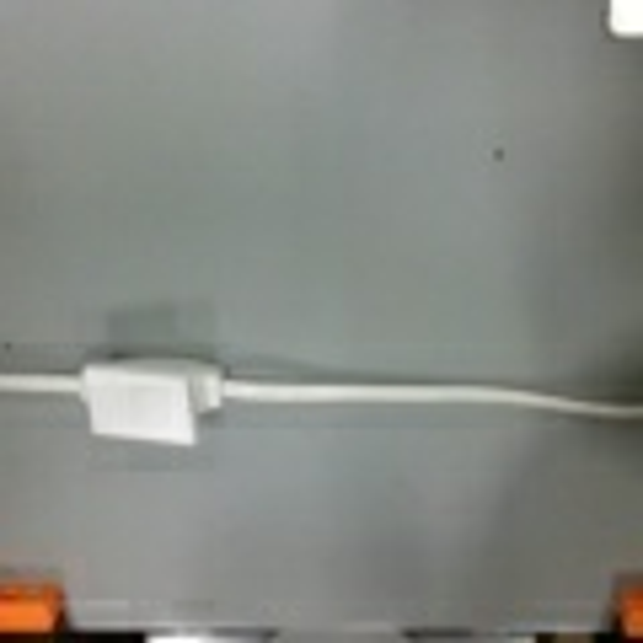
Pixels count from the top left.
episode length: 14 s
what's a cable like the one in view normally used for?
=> Cables like that normally carry power or data between devices.
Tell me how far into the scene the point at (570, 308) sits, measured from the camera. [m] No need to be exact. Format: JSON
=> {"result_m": 0.33}
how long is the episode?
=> 14 seconds
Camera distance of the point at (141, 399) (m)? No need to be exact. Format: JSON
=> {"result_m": 0.32}
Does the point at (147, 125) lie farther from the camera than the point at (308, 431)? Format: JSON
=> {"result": false}
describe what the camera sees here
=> A white cable with a blocky white piece on it runs across a plain grey surface, with orange parts at the bottom corners and a bit of something white at the top right.
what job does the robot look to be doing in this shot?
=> It isn't clear from one frame, but it may be about to handle the white cable or the block on it.
